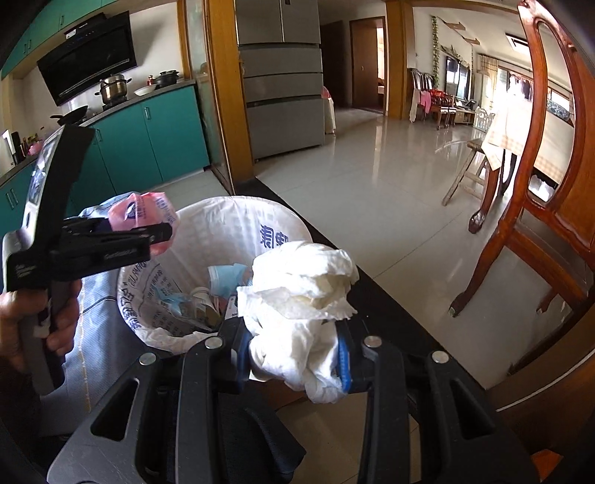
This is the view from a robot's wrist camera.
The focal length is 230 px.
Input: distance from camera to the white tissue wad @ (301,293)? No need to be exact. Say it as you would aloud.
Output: ten centimetres
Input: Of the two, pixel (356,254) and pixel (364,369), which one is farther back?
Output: pixel (356,254)
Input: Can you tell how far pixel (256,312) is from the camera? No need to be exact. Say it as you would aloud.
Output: nine centimetres
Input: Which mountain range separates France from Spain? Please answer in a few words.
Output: The Pyrenees
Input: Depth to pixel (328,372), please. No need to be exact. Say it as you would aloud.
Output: eight centimetres
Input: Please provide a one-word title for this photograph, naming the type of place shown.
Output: Home
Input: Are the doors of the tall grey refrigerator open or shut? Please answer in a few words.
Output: They are shut.
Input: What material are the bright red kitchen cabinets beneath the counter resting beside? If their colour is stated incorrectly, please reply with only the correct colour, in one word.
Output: Teal
